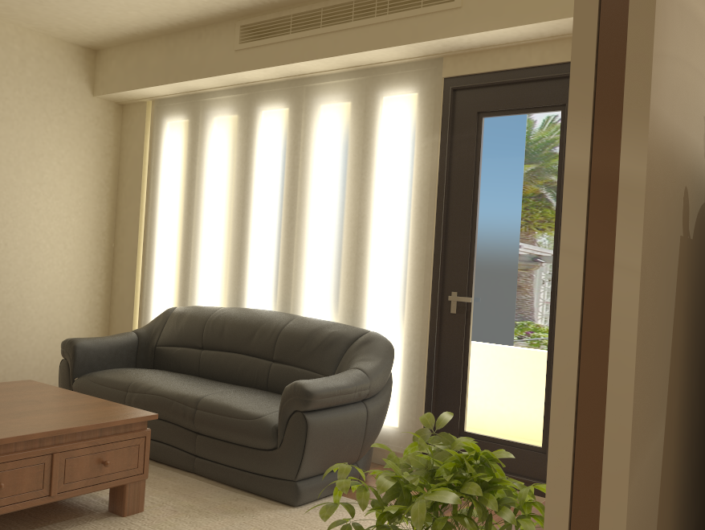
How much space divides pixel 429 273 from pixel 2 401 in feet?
8.11

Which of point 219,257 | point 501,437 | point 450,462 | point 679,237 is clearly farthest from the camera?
point 219,257

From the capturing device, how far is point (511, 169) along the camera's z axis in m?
4.20

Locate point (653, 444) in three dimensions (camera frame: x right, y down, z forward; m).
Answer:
(0.43, 0.26, 1.03)

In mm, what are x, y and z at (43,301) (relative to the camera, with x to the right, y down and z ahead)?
(-2558, 306, 5896)

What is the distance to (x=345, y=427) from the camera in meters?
3.88

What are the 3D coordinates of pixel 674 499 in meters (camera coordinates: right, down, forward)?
(0.52, 0.38, 1.15)

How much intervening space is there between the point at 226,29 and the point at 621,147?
4.69 meters

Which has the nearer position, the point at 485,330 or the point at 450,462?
the point at 450,462

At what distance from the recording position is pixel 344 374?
3996 millimetres

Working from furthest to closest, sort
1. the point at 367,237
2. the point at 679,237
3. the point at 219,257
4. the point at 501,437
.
the point at 219,257, the point at 367,237, the point at 501,437, the point at 679,237

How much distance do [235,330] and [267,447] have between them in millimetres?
1229

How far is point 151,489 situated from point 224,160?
2.66 meters

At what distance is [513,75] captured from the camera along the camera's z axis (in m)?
4.15

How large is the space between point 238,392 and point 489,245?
174cm

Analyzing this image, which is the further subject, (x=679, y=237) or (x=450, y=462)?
(x=450, y=462)

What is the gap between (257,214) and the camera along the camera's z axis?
5.32m

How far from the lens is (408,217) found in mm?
4523

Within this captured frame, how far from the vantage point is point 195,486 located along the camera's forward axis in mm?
3928

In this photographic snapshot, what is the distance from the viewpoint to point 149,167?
20.1 ft

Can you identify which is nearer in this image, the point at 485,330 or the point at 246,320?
the point at 485,330

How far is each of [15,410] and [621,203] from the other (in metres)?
3.22

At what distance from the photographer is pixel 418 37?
4200 millimetres
